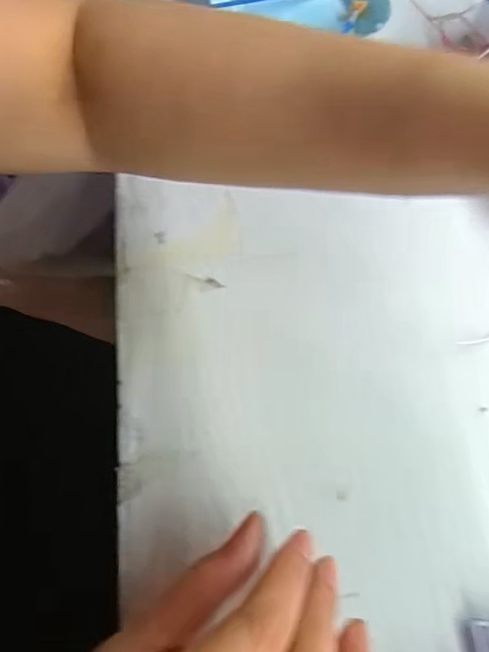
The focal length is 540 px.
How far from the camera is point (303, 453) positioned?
0.899 ft

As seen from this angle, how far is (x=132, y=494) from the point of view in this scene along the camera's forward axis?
25.9 cm

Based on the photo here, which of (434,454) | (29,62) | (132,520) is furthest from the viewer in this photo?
(434,454)

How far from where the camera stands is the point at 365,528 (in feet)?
0.88

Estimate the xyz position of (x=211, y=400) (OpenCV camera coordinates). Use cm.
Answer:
(-1.8, 3.4, 27.8)

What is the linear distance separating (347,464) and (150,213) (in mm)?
168

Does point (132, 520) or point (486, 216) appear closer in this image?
point (132, 520)

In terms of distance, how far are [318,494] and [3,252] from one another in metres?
0.62

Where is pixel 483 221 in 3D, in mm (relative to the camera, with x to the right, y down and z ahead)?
(142, -65, 328)

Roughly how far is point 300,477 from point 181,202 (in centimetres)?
16.1

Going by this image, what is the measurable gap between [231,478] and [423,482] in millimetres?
89

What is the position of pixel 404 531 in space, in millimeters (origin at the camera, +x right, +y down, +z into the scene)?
(69, 87, 269)

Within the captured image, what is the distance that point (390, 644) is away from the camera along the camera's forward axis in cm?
25.4

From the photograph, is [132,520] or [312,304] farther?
[312,304]

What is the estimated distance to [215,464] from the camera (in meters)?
0.27

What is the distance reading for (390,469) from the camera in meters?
0.28

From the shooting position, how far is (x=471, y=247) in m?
0.32

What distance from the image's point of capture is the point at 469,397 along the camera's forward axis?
0.29 metres

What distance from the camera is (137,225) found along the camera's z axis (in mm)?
305

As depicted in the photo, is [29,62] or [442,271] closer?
[29,62]

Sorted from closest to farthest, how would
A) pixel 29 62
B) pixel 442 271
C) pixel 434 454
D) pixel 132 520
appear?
pixel 29 62 < pixel 132 520 < pixel 434 454 < pixel 442 271

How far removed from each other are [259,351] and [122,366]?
0.235 ft

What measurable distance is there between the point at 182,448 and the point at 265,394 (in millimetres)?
49
